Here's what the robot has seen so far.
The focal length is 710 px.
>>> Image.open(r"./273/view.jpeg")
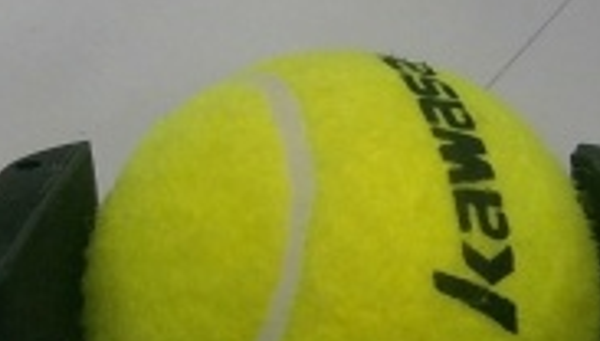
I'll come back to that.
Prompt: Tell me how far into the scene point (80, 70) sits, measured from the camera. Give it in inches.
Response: roughly 7.4 inches

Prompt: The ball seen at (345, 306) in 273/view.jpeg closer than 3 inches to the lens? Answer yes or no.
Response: yes

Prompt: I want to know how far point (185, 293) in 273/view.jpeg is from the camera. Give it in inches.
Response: roughly 2.5 inches

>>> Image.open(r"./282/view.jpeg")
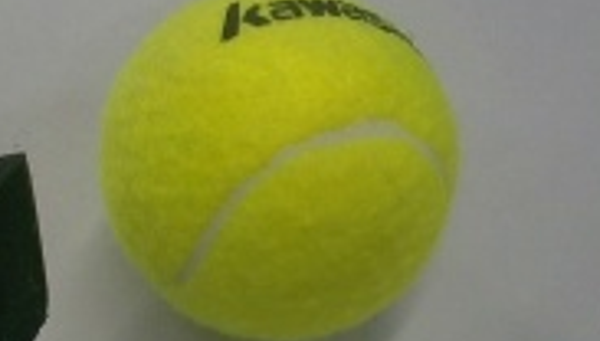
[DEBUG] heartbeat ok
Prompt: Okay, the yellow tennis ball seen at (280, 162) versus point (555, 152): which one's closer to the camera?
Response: the yellow tennis ball seen at (280, 162)

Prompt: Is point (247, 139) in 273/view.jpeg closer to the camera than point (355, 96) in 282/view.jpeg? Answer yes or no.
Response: yes

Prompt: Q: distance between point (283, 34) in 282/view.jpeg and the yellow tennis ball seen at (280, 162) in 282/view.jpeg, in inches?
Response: roughly 0.8 inches

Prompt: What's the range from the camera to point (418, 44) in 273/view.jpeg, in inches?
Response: roughly 8.2 inches

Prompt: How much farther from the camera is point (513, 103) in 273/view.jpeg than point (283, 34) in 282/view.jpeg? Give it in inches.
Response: 3.4 inches

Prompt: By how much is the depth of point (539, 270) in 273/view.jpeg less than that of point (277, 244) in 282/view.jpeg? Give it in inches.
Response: 1.8 inches

